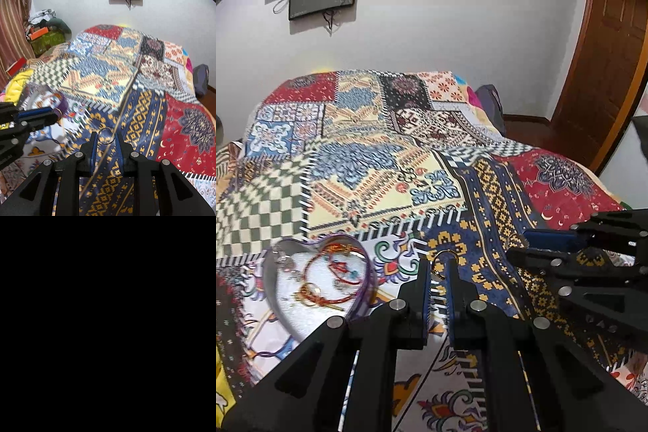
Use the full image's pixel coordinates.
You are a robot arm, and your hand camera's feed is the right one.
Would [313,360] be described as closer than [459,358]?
Yes

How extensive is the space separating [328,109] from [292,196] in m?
0.392

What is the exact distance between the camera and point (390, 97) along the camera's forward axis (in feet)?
1.637

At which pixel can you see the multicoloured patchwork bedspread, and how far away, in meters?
(379, 172), 0.218 meters

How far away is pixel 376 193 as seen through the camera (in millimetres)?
202

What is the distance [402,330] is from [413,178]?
182 millimetres

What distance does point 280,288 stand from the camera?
130 mm

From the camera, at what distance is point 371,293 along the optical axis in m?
0.158

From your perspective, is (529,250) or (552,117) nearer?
(529,250)

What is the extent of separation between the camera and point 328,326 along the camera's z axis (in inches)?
2.41

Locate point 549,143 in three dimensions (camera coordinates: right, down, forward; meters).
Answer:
(1.125, -0.691, 1.637)

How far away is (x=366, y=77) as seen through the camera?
0.522 meters

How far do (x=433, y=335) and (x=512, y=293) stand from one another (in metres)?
0.084

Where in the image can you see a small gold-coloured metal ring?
(446, 259)

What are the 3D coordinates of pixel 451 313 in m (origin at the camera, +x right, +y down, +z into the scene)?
(0.008, 0.040, 0.077)

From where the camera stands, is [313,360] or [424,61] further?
[424,61]

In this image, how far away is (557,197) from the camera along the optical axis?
0.224 metres

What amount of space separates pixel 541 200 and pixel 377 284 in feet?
0.707

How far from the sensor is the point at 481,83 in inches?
52.40
